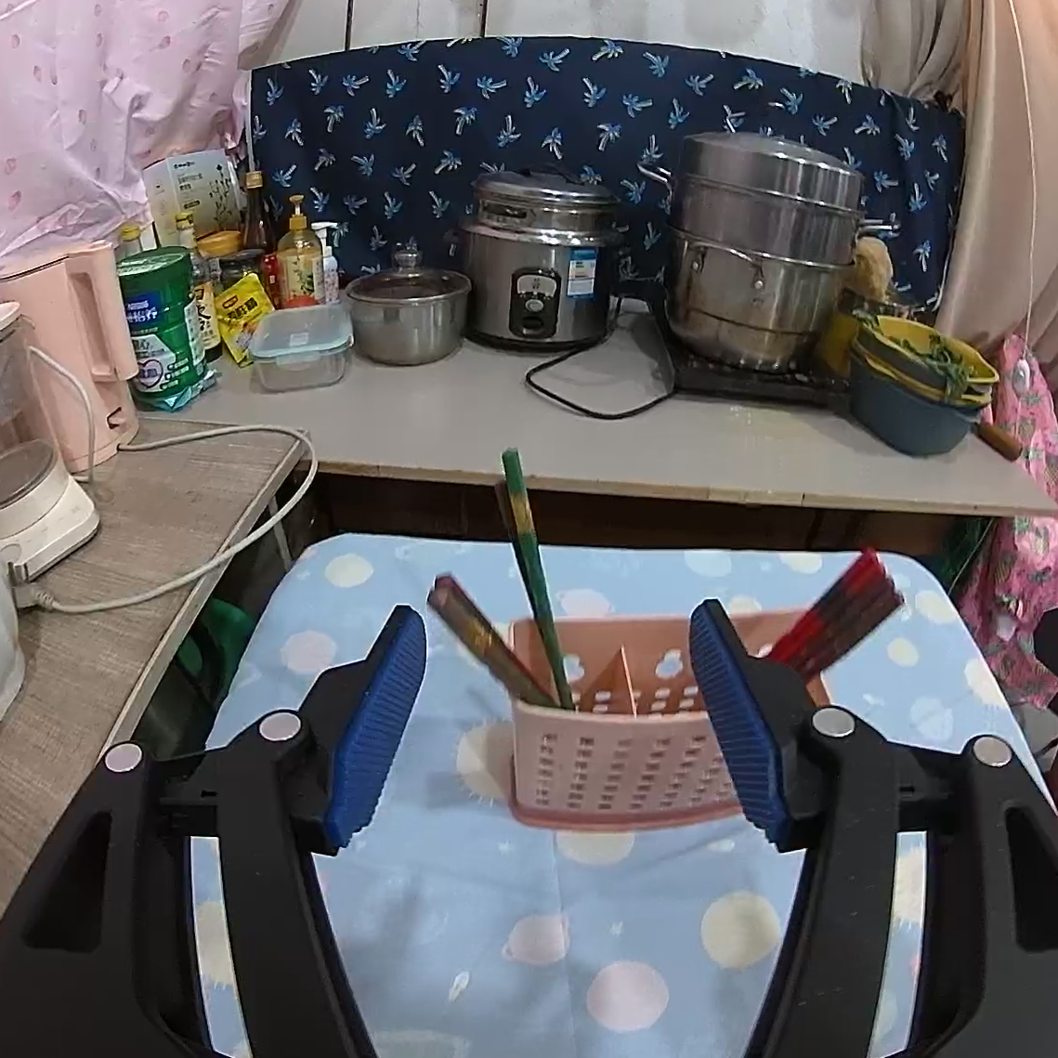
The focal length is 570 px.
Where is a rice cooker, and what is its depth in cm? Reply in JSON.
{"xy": [540, 243], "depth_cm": 77.2}
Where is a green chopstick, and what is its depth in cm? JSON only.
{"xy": [524, 545], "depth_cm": 27.1}
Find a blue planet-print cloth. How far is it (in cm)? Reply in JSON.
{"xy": [493, 939], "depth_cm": 24.6}
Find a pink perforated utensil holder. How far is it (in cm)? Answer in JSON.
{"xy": [596, 771], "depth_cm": 27.5}
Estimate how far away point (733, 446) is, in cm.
68.6
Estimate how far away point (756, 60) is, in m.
0.81
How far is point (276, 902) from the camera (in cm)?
4.3
